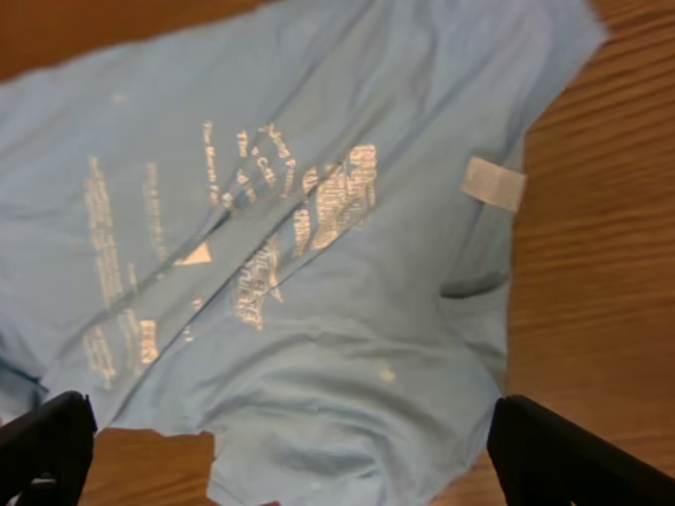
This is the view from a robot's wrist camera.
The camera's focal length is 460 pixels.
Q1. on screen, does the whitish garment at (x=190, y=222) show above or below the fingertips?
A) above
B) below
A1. A

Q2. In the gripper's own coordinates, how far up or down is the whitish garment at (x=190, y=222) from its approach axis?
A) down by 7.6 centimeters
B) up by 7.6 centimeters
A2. A

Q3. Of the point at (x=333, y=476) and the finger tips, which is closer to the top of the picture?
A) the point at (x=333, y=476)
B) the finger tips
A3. B

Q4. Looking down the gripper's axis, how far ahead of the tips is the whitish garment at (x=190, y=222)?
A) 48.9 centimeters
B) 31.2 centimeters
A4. B

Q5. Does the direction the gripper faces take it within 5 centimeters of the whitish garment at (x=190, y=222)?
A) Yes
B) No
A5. B

